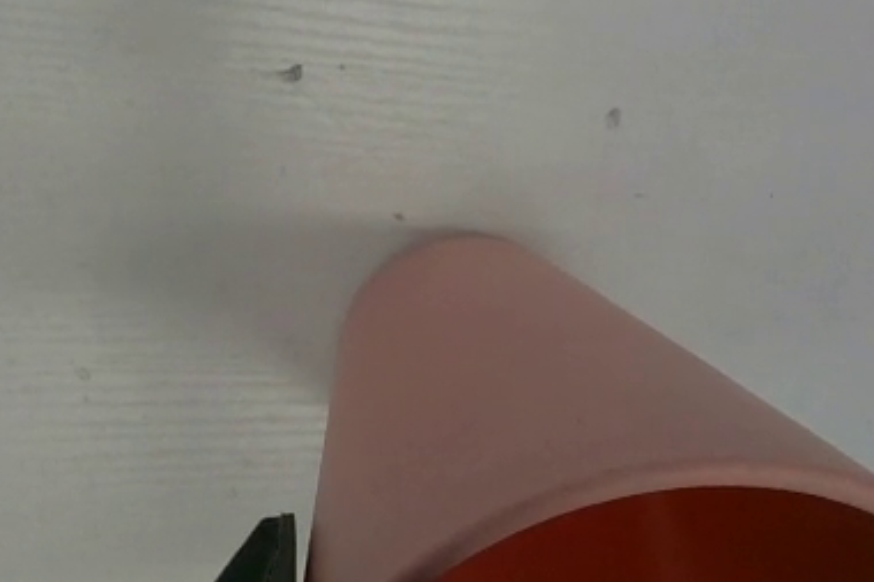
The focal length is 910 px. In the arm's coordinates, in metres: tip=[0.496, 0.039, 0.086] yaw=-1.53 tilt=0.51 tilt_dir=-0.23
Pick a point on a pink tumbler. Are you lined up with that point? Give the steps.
Pink tumbler: pixel (571, 415)
Going straight down, the gripper lands at: (262, 325)
Gap right in the image ≈ 0.027 m
Gap up in the image ≈ 0.026 m, after correcting for the viewing angle (in raw pixels, the point is below the landing spot)
Image right, in the arm's axes = (cos(yaw), sin(yaw)) = (cos(-1.53), sin(-1.53)) = (0.041, -0.999)
Image up, in the arm's axes = (-sin(yaw), cos(yaw)) = (0.999, 0.041)
Move = gap right × image right + gap up × image up = 0.027 × (0.041, -0.999) + 0.026 × (0.999, 0.041) = (0.027, -0.026) m
Goal = tip + move = (0.496, 0.039) + (0.027, -0.026) = (0.523, 0.013) m
Distance to move = √(0.027² + (-0.026)²) = 0.037 m
Lined up (within 0.02 m)? 0.037 ≥ 0.02, so no
